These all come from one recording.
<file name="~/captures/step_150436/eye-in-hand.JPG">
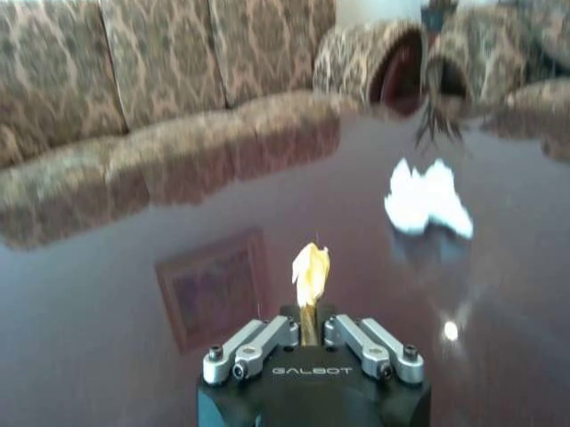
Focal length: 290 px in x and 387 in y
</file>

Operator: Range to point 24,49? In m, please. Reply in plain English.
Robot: That's 1.33 m.
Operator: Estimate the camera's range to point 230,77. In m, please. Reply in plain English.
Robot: 1.62 m, roughly.
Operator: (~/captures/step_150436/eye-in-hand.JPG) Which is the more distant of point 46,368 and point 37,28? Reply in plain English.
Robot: The farther one is point 37,28.
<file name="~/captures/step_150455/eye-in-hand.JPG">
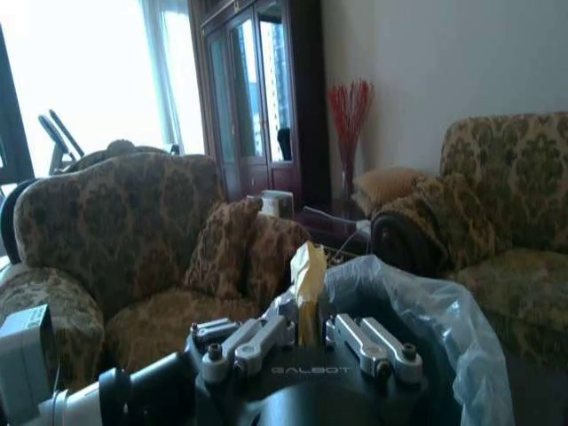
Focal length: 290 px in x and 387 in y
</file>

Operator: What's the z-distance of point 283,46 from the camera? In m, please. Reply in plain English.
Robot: 2.54 m, roughly.
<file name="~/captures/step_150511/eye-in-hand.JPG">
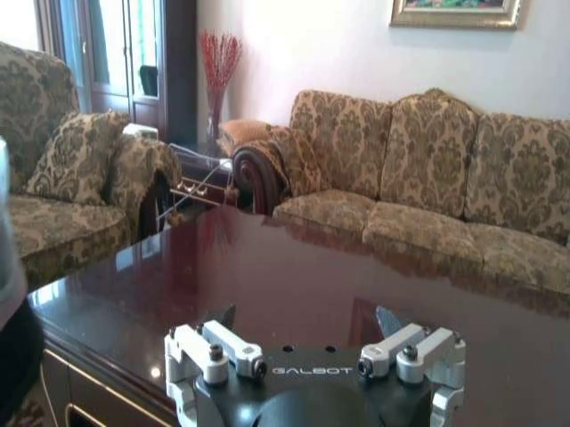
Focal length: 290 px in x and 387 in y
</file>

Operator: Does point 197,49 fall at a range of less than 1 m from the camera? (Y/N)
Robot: N
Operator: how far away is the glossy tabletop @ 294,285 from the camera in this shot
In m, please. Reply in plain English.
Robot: About 0.83 m.
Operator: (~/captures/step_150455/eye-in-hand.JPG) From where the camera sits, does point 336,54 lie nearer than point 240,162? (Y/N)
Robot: Y
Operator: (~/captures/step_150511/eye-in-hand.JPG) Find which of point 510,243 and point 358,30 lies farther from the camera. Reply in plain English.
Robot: Looks like point 358,30.
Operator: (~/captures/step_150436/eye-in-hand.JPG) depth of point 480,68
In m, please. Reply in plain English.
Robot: That's 1.11 m.
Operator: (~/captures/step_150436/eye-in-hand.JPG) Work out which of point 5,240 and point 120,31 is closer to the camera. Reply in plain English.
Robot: Point 5,240 is nearer.
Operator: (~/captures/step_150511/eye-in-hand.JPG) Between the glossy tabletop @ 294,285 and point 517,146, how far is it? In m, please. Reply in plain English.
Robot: Somewhere around 1.70 m.
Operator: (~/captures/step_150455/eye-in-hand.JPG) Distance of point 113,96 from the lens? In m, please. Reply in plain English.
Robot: 3.29 m from the camera.
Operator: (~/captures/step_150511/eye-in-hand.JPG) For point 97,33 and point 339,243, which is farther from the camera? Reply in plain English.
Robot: The farther one is point 97,33.
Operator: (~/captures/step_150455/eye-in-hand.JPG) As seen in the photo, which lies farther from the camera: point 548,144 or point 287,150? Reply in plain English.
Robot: The more distant is point 287,150.
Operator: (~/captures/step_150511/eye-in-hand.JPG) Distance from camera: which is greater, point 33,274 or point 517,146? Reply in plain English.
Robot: Point 517,146, by depth.
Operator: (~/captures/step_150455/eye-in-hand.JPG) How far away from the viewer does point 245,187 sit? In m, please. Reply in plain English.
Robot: It's roughly 3.35 m from the lens.
